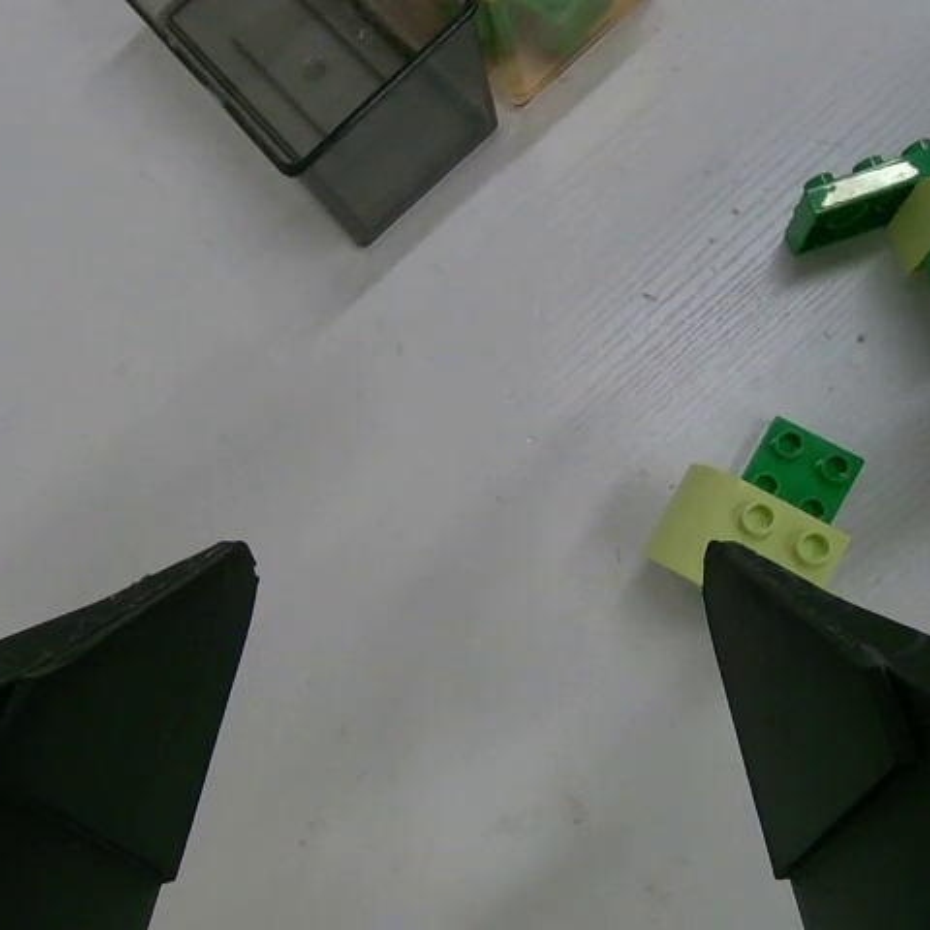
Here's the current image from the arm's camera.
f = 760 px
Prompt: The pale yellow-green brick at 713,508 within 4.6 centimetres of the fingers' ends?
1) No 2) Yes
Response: 1

